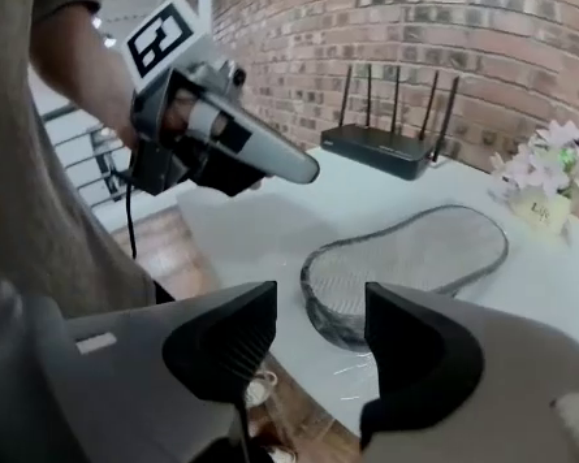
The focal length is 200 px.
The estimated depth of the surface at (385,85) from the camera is 443 millimeters.
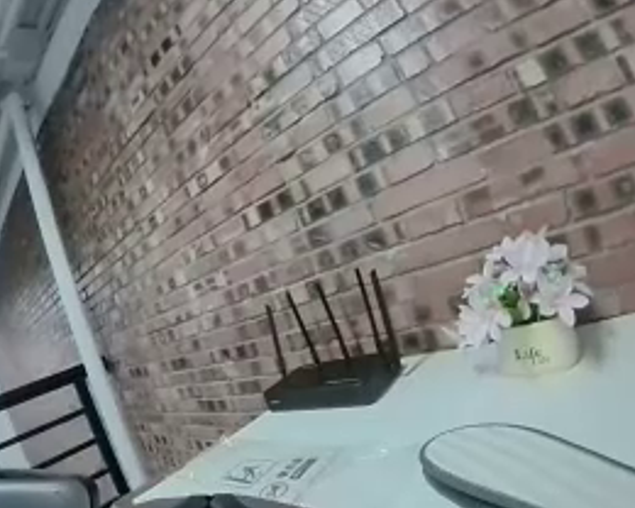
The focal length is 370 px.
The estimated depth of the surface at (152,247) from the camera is 1272 millimeters.
